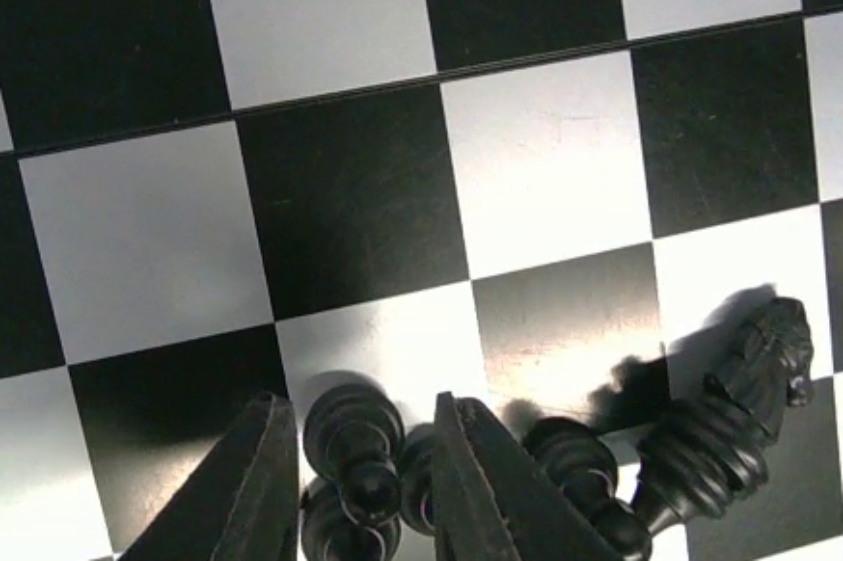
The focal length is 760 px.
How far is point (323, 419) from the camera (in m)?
0.12
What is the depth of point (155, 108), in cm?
11.1
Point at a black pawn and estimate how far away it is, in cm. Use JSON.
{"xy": [352, 427], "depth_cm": 11.1}
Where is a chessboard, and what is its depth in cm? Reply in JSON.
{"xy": [211, 51], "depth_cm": 11.1}
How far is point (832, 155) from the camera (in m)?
0.13
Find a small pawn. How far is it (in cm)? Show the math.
Location: (562, 446)
Edge pixels: (540, 420), (651, 546)
Apparent span = √((651 - 540)² + (546 - 420)²) = 168 px
True span ≈ 2.5 cm
Distance = focal length × true span / apparent span = 760 × 2.5 / 168 = 11.3 cm
